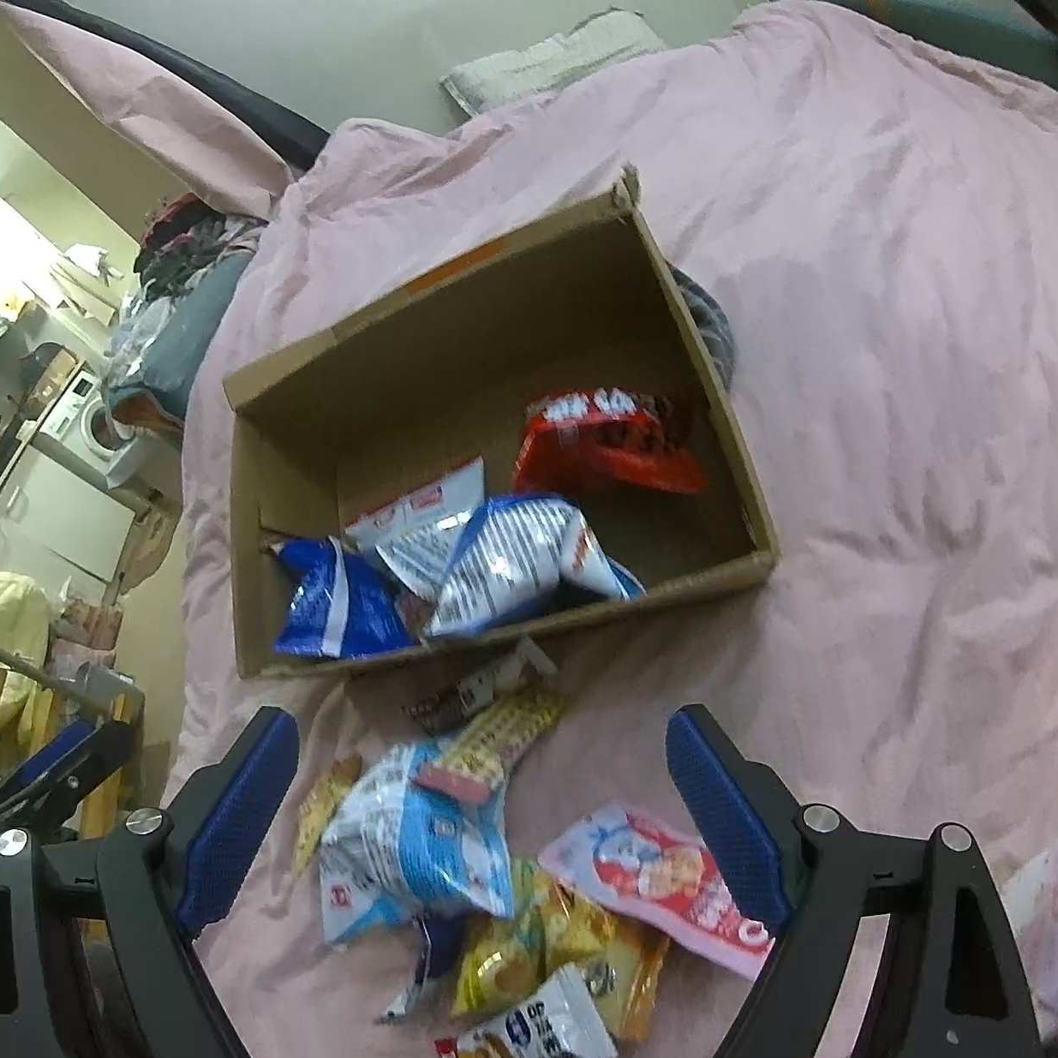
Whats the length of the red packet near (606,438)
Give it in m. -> 0.074 m
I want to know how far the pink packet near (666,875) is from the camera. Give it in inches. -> 6.8 in
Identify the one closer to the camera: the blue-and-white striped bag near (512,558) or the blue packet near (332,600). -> the blue-and-white striped bag
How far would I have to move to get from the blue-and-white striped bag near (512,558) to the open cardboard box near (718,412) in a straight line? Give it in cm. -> 10.4 cm
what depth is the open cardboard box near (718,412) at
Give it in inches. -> 7.6 in
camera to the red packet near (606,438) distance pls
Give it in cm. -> 23.6 cm
